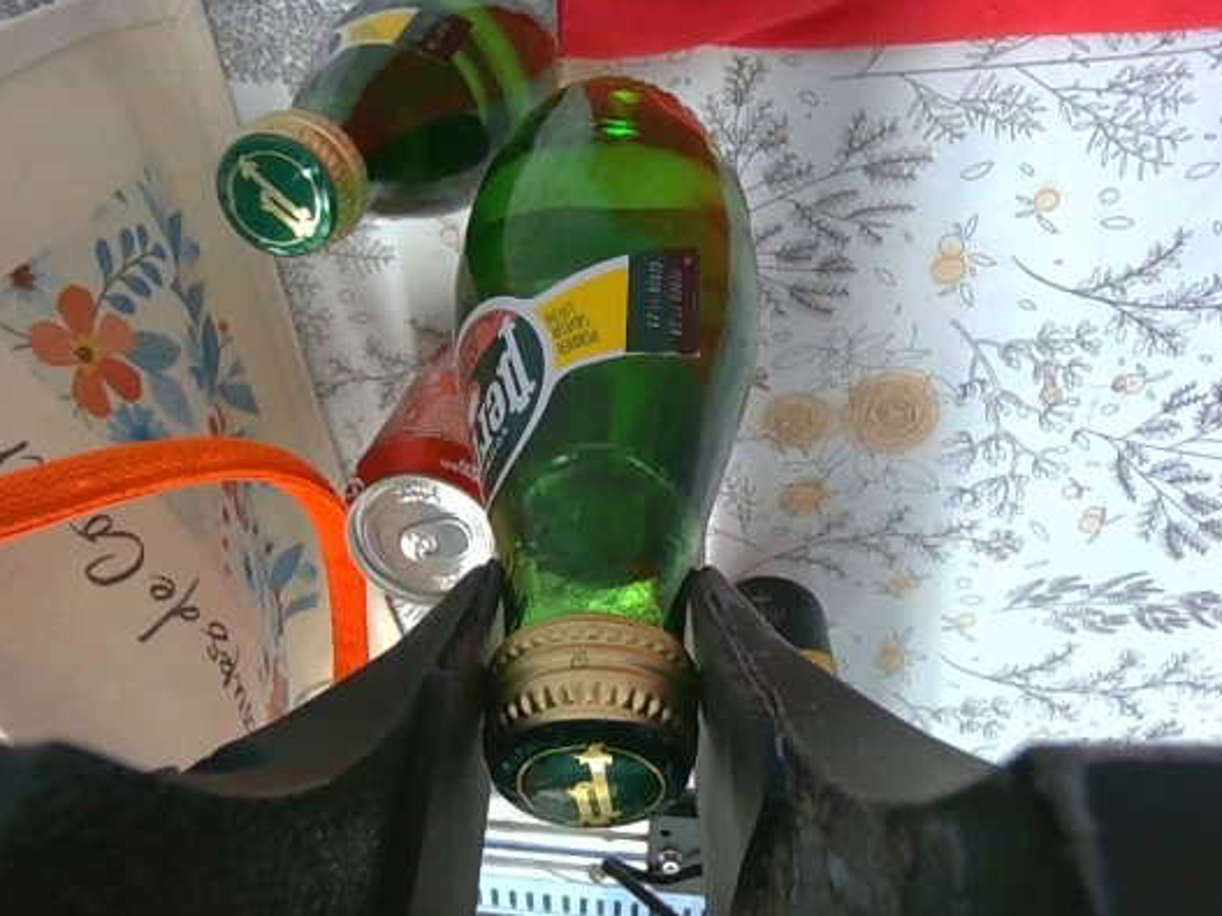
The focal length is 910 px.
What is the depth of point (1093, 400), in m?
0.380
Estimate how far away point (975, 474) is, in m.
0.403
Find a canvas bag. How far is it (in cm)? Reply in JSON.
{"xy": [56, 300], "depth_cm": 27.3}
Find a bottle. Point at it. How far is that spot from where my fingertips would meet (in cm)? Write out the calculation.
Where the fingertips would meet: pixel (592, 546), depth ≈ 14.9 cm
Bottle: pixel (606, 284), depth ≈ 16.2 cm
Forward = object depth − fingertip depth = 16.2 − 14.9 = 1.3 cm
Right of the fingertips ≈ 0.2 cm
Down from the fingertips ≈ -4.5 cm
Total distance = √(forward² + right² + down²) = √(1.3² + 0.2² + (-4.5)²) = 4.7 cm
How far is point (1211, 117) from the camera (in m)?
0.324
